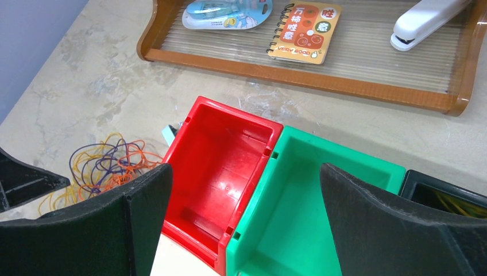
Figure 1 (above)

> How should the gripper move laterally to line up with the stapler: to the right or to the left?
Right
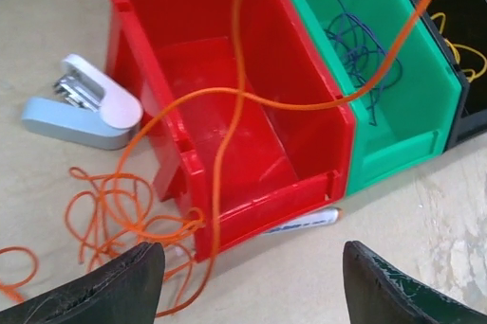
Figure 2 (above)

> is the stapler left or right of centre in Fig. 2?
Left
